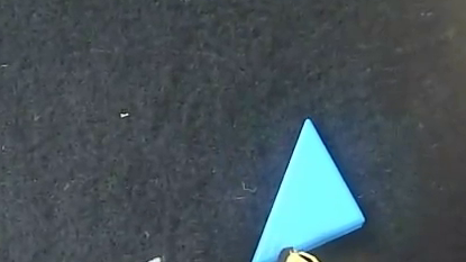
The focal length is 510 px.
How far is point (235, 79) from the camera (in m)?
0.162
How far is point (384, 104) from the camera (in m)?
0.149
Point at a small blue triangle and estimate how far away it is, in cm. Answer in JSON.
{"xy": [311, 202], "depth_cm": 14.0}
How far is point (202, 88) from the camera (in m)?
0.164
